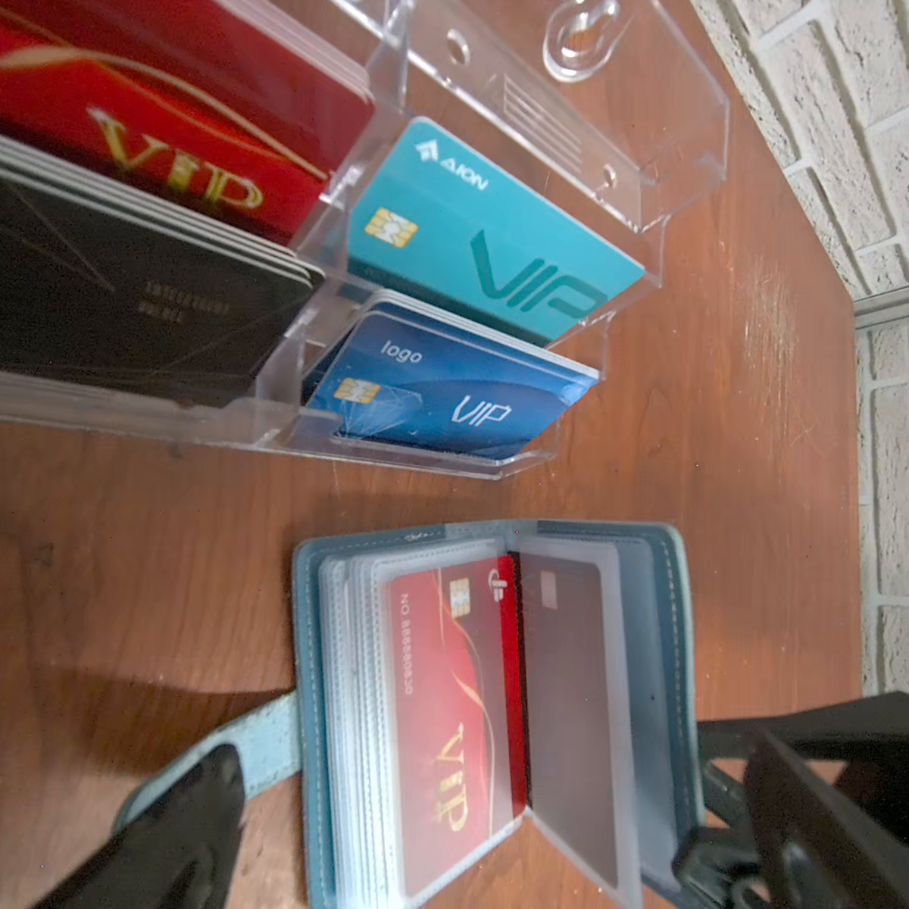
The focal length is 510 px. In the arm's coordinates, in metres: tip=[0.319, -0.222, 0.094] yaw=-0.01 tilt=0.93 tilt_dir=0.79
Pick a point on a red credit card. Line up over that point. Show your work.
Red credit card: pixel (446, 645)
Going straight down, the gripper lands at: (341, 704)
Error right in the image ≈ 0.033 m
Error up in the image ≈ 0.010 m
Image right, in the arm's axes = (cos(yaw), sin(yaw)) = (cos(-0.01), sin(-0.01)) = (1.000, -0.010)
Image up, in the arm's axes = (-sin(yaw), cos(yaw)) = (0.010, 1.000)
Move = error right × image right + error up × image up = 0.033 × (1.000, -0.010) + 0.010 × (0.010, 1.000) = (0.033, 0.010) m
Goal = tip + move = (0.319, -0.222) + (0.033, 0.010) = (0.352, -0.212) m
Length of the move = √(0.033² + 0.010²) = 0.034 m
Lined up before moving (within 0.02 m)? 0.034 ≥ 0.02, so no
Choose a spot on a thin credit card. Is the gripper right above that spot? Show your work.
Thin credit card: pixel (457, 235)
Going straight down, the gripper lands at: (341, 704)
Error right in the image ≈ 0.008 m
Error up in the image ≈ 0.111 m
Image right, in the arm's axes = (cos(yaw), sin(yaw)) = (cos(-0.01), sin(-0.01)) = (1.000, -0.010)
Image up, in the arm's axes = (-sin(yaw), cos(yaw)) = (0.010, 1.000)
Move = error right × image right + error up × image up = 0.008 × (1.000, -0.010) + 0.111 × (0.010, 1.000) = (0.009, 0.111) m
Goal = tip + move = (0.319, -0.222) + (0.009, 0.111) = (0.328, -0.111) m
Length of the move = √(0.009² + 0.111²) = 0.111 m
Lined up (within 0.02 m)? 0.111 ≥ 0.02, so no
